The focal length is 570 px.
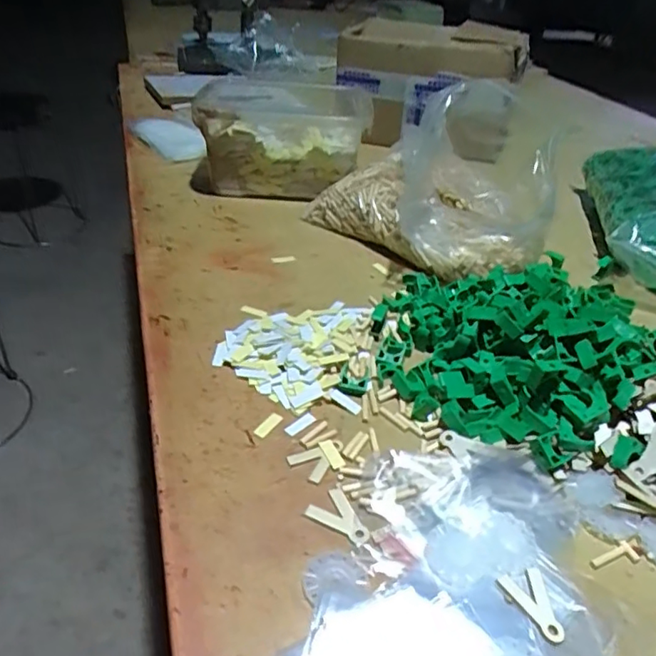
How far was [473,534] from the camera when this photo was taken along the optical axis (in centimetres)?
37.6

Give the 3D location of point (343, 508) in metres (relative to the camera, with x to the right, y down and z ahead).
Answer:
(0.011, 0.124, 0.393)

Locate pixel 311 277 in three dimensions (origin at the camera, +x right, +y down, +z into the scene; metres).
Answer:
(-0.019, -0.058, 0.653)

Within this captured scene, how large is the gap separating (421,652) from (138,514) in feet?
3.170

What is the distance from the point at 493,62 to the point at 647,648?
84.2 cm

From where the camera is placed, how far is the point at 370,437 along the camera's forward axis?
17.67 inches

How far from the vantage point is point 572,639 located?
0.332m

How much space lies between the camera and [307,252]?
69.1 cm

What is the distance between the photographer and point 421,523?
15.15 inches

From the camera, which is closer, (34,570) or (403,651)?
(403,651)

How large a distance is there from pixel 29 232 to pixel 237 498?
1884 mm

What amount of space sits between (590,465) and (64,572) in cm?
100.1

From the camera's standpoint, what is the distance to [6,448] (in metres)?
1.256

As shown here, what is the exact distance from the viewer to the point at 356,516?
389 mm

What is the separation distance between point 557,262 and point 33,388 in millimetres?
1330

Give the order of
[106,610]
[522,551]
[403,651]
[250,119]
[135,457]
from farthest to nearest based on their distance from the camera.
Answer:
[135,457] > [106,610] > [250,119] > [522,551] > [403,651]

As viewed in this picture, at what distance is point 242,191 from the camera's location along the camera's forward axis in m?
0.790

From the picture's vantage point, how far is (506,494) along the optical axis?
0.406 meters

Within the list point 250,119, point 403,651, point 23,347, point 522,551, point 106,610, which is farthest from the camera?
point 23,347

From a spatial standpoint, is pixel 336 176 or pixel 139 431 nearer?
pixel 336 176

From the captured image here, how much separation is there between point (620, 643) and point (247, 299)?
0.417 metres

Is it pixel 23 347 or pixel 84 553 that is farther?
pixel 23 347

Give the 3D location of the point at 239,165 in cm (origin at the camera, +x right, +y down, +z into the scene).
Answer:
(-11.6, -21.5, 75.6)
